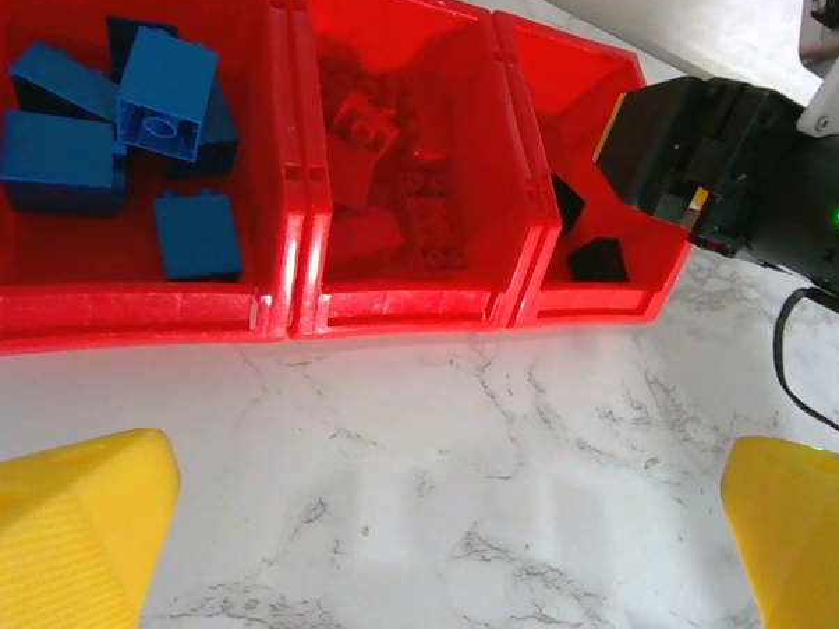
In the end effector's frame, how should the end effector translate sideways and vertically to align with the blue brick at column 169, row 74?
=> 4.6 inches left / 1.6 inches up
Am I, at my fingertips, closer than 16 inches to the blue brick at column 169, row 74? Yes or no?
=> yes
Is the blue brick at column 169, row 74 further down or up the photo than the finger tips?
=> up
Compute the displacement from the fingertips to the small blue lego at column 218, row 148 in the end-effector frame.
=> 4.5 inches left / 0.1 inches up / 7.7 inches forward
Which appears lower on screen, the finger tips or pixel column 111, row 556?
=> pixel column 111, row 556
